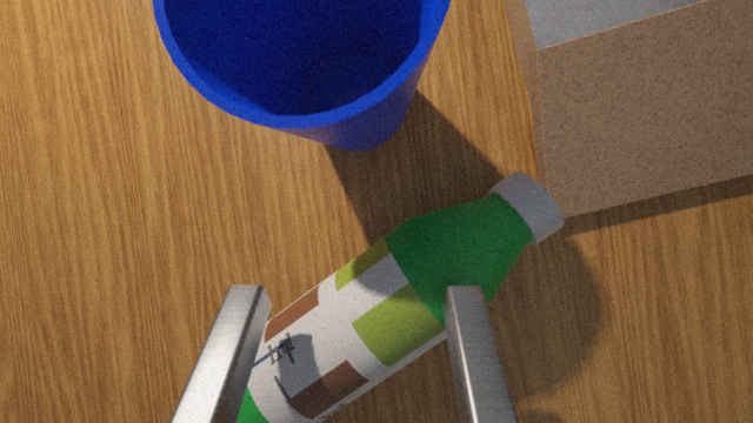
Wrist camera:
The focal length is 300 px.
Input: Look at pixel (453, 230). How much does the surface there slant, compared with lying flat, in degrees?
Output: 40 degrees
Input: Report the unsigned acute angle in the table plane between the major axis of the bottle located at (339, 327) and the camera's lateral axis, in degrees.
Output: 36 degrees
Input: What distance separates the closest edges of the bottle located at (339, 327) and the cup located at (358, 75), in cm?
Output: 3.7 cm
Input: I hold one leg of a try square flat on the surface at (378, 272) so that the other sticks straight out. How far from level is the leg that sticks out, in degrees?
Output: 50 degrees
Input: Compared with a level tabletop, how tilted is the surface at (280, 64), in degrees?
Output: 83 degrees
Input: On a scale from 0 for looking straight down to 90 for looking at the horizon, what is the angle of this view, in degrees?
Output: 6 degrees
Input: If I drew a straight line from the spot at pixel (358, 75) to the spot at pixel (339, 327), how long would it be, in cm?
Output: 12.3 cm
